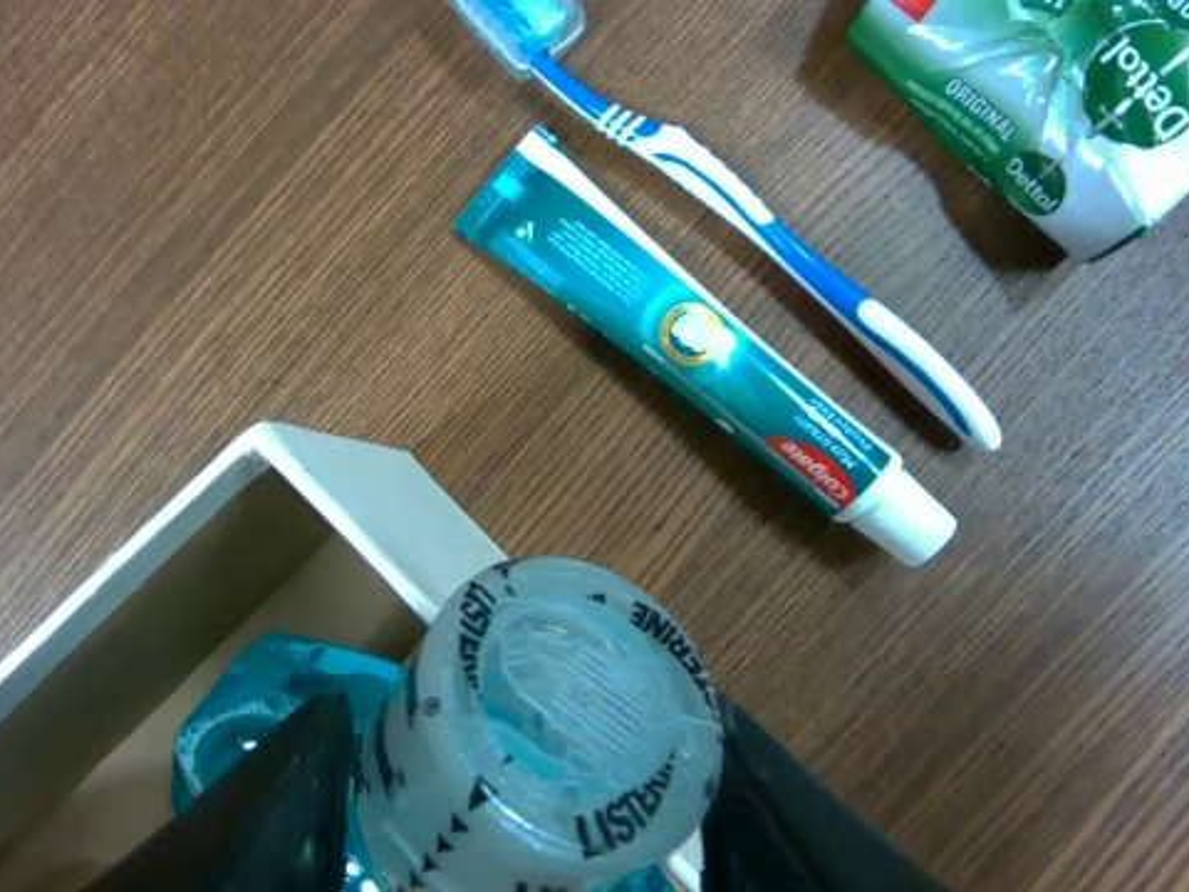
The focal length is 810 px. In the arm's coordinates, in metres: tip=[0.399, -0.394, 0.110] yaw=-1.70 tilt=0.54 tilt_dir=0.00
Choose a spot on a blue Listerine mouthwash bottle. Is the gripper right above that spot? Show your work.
Blue Listerine mouthwash bottle: at (536, 769)
Spot straight below the gripper: (521, 732)
Offset right in the image ≈ 0.004 m
Offset up in the image ≈ 0.003 m
Image right, in the arm's axes = (cos(yaw), sin(yaw)) = (cos(-1.70), sin(-1.70)) = (-0.129, -0.992)
Image up, in the arm's axes = (-sin(yaw), cos(yaw)) = (0.992, -0.129)
Move = offset right * image right + offset up * image up = 0.004 * (-0.129, -0.992) + 0.003 * (0.992, -0.129) = (0.002, -0.004) m
Target = tip + move = (0.399, -0.394) + (0.002, -0.004) = (0.401, -0.398) m
Length of the move = sqrt(0.002^2 + (-0.004)^2) = 0.004 m
Lined up (within 0.02 m)? 0.004 < 0.02, so yes
